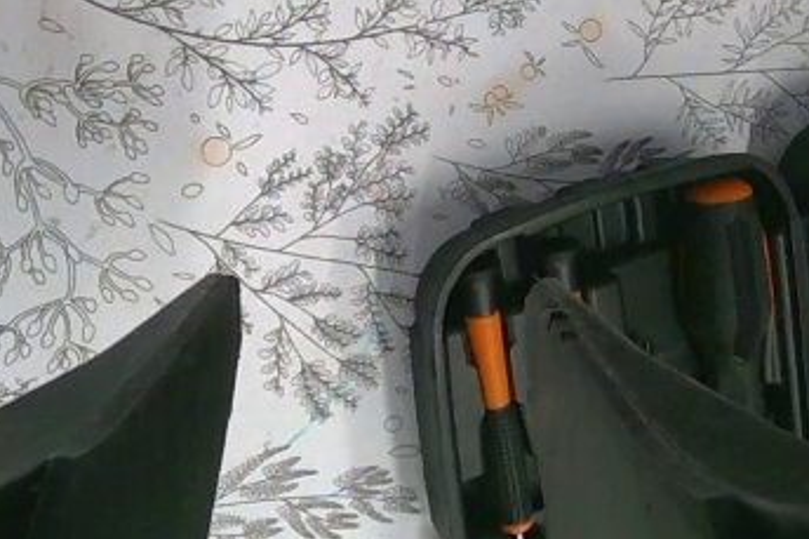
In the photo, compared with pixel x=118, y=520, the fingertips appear higher.
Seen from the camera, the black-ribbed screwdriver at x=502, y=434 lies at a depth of 292mm.
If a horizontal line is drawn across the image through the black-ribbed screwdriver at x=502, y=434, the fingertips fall above it.
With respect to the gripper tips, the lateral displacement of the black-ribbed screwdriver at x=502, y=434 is 36mm to the right.
